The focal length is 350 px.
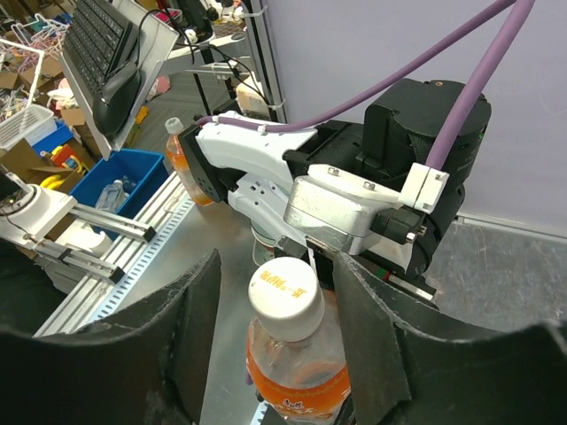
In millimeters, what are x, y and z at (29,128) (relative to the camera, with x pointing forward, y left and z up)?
(2065, 1523, 511)

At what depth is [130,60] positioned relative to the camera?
0.483 metres

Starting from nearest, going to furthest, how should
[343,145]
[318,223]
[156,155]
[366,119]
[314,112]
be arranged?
[318,223] → [366,119] → [343,145] → [314,112] → [156,155]

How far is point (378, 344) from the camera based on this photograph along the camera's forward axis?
0.277 feet

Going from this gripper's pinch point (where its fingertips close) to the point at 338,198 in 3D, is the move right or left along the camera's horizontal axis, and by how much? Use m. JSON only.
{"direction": "right", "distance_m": 0.027}

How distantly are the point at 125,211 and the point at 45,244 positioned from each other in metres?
0.614

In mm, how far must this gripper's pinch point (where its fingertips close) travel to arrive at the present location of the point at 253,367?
63

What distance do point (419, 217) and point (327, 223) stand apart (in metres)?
0.039

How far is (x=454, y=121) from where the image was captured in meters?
0.141

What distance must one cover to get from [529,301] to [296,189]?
0.546 metres

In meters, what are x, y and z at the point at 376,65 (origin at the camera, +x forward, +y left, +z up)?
(0.562, -0.155, 0.242)

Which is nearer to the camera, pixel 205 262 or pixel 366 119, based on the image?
pixel 205 262

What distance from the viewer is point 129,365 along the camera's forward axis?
0.061 meters

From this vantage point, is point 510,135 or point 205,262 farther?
point 510,135

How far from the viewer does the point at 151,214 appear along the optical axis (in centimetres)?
81.1

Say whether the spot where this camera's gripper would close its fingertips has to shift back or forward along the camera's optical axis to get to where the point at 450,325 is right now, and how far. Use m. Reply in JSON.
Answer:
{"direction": "back", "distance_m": 0.074}

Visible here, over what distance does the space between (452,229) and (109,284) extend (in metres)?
0.683

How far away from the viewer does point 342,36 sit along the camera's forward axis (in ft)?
1.811

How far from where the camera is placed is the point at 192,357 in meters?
0.103

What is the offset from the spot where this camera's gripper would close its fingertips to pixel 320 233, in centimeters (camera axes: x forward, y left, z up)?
(1.0, -1.9, 1.2)

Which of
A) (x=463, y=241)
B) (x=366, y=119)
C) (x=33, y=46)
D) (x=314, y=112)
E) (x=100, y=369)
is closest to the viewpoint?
(x=100, y=369)

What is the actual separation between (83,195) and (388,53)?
4.695 feet

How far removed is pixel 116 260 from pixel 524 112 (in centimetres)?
79.7

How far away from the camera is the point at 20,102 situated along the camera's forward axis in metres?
2.540

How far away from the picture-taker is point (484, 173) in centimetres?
62.3

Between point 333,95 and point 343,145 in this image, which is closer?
point 343,145

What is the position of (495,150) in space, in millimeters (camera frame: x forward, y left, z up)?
(579, -361, 107)
